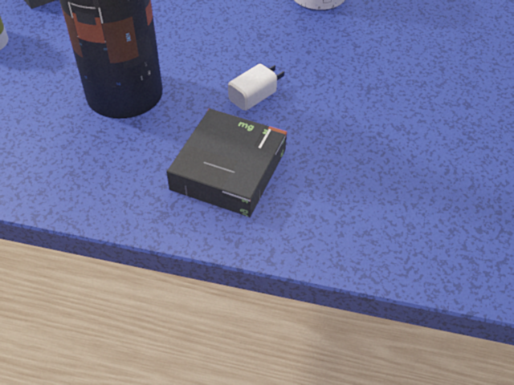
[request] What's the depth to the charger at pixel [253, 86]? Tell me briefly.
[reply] Depth: 0.579 m.
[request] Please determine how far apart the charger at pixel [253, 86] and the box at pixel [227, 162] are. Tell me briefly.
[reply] Best guess: 0.102 m.
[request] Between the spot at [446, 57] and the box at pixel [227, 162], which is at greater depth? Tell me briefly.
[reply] The spot at [446, 57] is more distant.
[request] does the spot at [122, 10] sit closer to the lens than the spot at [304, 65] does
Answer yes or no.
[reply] yes
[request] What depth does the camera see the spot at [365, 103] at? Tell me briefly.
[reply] Approximately 0.602 m.
